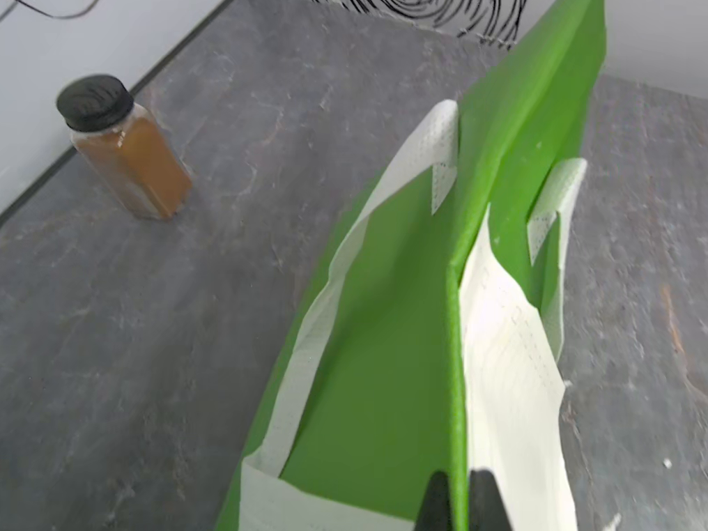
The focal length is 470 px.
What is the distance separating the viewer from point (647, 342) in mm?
316

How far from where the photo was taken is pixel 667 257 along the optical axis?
34.5 cm

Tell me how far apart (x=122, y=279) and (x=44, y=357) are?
2.64 inches

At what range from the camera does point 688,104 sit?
418 mm

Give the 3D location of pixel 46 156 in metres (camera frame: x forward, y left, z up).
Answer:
(0.511, 0.279, 0.100)

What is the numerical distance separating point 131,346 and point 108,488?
8.8cm

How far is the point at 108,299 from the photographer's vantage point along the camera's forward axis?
0.41 m

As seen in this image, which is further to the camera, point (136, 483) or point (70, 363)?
point (70, 363)

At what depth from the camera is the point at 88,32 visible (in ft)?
1.67

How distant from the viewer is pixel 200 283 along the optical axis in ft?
1.32

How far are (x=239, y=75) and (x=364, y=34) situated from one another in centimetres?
14.5

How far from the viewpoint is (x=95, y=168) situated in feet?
1.31

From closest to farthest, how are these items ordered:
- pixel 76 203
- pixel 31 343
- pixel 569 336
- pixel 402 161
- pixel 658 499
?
pixel 402 161
pixel 658 499
pixel 569 336
pixel 31 343
pixel 76 203

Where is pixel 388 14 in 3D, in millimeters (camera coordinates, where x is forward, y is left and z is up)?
(612, -49, 316)

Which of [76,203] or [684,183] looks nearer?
[684,183]

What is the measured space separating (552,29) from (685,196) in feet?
1.12

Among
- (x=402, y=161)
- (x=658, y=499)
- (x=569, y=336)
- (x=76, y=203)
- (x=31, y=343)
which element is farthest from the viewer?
(x=76, y=203)

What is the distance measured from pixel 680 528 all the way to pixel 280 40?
56.2cm

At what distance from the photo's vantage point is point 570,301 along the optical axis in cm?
34.2

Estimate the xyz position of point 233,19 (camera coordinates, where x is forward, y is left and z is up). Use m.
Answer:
(0.577, 0.134, 0.273)

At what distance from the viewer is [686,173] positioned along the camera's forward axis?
379 millimetres

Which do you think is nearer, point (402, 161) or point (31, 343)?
point (402, 161)

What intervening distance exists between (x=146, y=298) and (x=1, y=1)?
26.4cm
